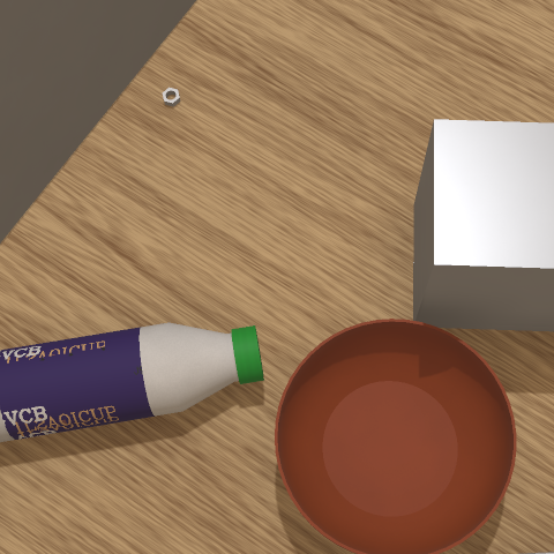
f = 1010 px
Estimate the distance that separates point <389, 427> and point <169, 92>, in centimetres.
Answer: Roughly 24cm
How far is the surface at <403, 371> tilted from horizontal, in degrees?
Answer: Roughly 37°
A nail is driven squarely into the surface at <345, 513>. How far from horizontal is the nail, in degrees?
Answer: Roughly 51°
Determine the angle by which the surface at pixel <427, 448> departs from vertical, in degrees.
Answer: Roughly 90°
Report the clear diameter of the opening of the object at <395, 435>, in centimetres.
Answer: Roughly 12cm
